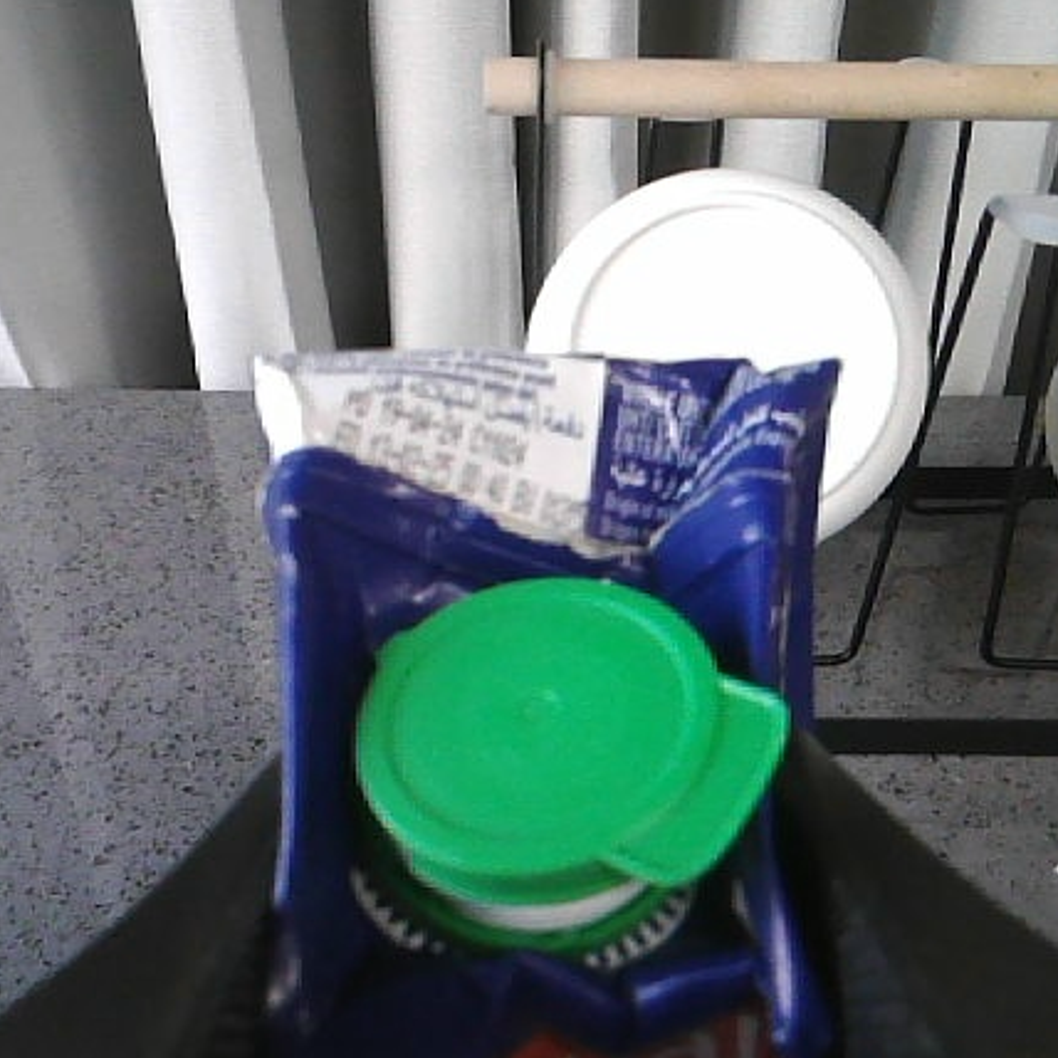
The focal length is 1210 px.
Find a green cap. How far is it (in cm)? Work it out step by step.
Pixel: (557, 747)
Opposite edges: (357, 741), (782, 741)
Size in the image = 782 - 357 = 425 px
Physical size ~ 3.2 cm
Distance = focal length * physical size / size in the image = 1210 * 3.2 / 425 = 9.1 cm
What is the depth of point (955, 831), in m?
0.329
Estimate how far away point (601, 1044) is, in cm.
8.8
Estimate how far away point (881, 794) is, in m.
0.338
